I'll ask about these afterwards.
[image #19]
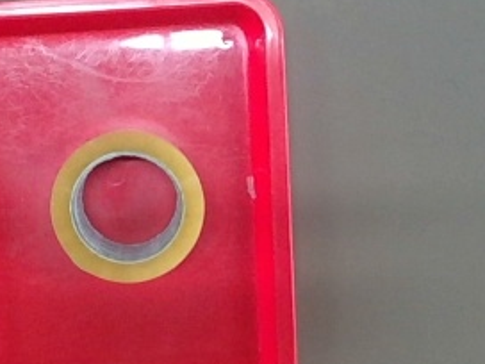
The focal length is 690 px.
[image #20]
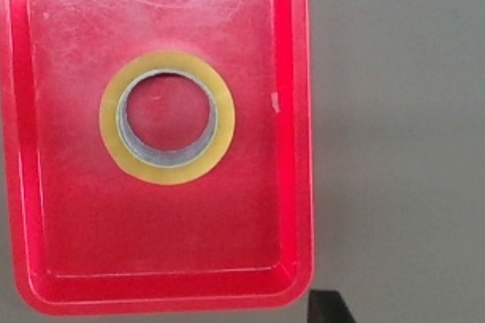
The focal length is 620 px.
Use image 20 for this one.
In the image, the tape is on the left.
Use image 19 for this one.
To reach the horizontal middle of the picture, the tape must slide right.
